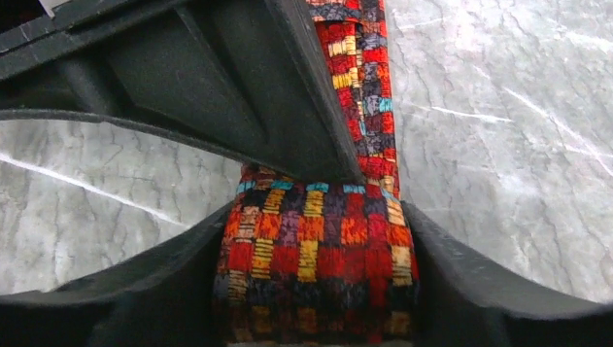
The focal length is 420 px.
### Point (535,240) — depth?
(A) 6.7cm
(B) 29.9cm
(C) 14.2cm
(C)

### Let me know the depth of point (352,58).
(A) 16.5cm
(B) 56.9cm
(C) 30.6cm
(A)

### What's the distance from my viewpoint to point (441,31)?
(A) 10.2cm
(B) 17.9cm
(B)

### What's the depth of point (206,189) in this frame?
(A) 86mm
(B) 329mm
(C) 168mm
(C)

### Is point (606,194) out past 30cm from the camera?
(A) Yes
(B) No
(B)

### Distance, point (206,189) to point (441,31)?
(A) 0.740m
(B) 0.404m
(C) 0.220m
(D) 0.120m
(D)

